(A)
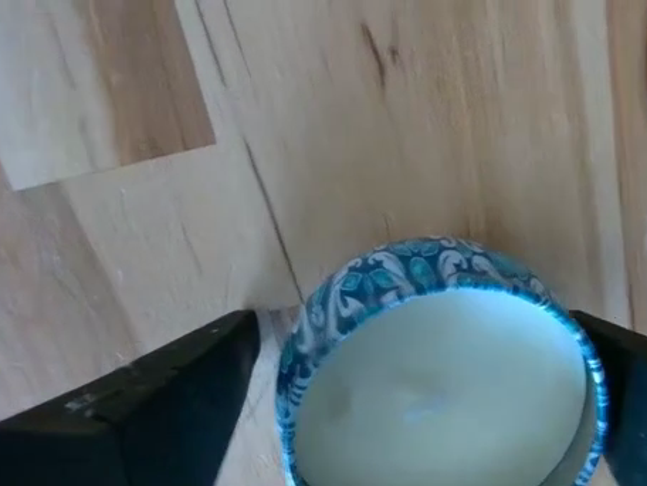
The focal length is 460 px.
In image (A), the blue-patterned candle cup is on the right.
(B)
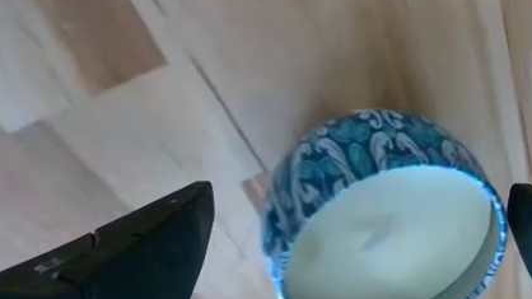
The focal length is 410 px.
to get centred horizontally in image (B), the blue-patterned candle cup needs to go left.
